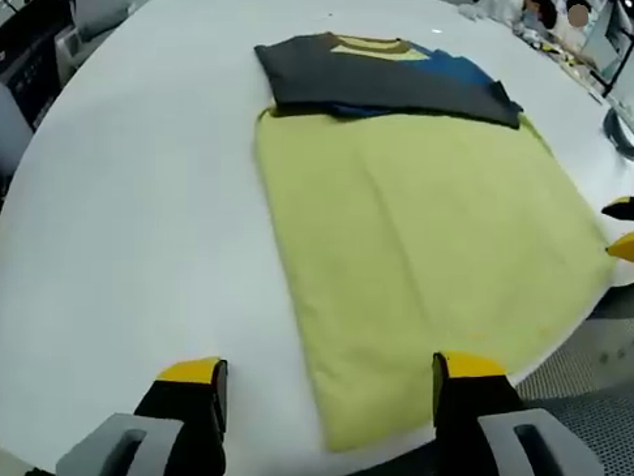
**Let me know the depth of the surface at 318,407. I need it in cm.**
12.0

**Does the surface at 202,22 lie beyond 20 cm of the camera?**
yep

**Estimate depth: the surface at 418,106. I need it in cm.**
24.0

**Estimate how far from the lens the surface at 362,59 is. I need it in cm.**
28.4

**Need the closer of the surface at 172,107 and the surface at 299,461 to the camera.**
surface at 299,461

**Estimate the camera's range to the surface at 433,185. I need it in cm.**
19.6

